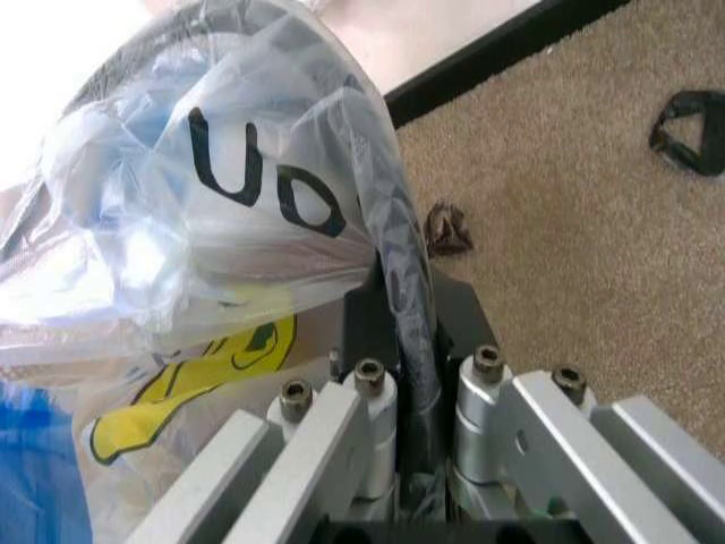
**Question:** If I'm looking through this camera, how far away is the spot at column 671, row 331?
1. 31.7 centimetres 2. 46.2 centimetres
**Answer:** 1

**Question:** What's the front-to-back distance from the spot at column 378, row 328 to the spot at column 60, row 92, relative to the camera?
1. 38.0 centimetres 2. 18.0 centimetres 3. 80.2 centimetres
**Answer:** 1

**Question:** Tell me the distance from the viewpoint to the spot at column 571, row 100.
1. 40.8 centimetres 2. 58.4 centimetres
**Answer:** 1

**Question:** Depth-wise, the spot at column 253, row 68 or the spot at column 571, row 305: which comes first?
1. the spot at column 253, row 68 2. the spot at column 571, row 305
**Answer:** 1

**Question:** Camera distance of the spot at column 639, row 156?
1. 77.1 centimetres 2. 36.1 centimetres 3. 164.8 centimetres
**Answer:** 2

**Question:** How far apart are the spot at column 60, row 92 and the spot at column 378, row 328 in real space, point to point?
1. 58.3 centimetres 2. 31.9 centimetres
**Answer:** 1

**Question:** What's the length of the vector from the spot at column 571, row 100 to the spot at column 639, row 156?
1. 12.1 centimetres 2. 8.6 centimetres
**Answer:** 2

